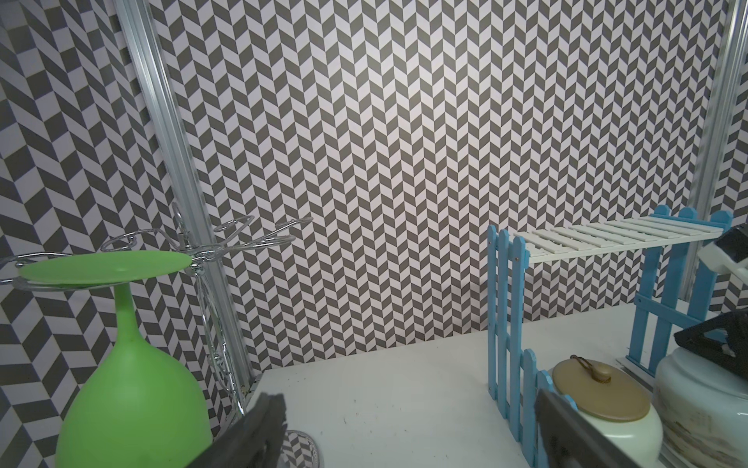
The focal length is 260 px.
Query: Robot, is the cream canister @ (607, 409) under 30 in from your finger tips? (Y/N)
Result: Y
